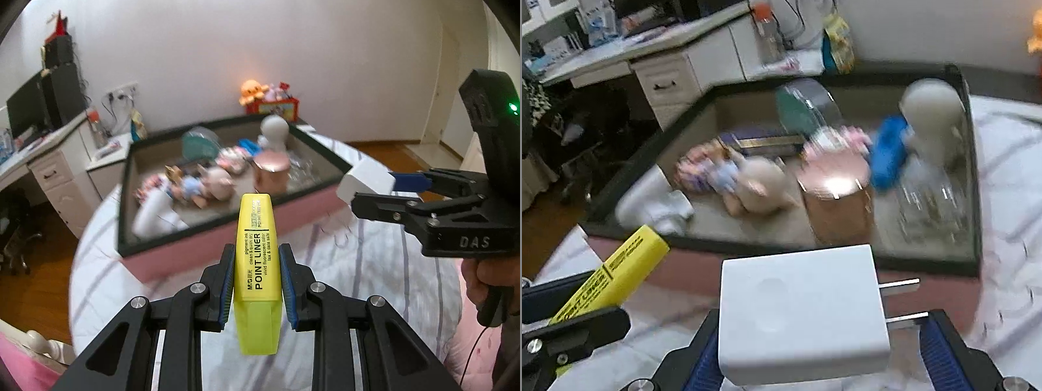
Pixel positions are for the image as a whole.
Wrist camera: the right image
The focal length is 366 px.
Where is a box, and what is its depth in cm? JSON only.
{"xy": [922, 259], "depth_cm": 16.1}
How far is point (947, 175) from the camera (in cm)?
25.8
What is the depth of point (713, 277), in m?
0.217
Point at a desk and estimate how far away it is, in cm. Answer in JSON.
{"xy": [667, 56], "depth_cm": 105.1}
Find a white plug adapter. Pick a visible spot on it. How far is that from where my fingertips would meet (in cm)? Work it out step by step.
Where the fingertips would meet: at (827, 325), depth ≈ 12.9 cm
White plug adapter: at (802, 313), depth ≈ 10.1 cm
Forward = object depth − fingertip depth = 10.1 − 12.9 = -2.8 cm
Right of the fingertips ≈ -0.7 cm
Down from the fingertips ≈ -1.1 cm
Total distance = √(forward² + right² + down²) = √((-2.8)² + (-0.7)² + (-1.1)²) = 3.1 cm
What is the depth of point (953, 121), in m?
0.257
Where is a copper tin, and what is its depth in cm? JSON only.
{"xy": [837, 204], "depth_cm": 21.3}
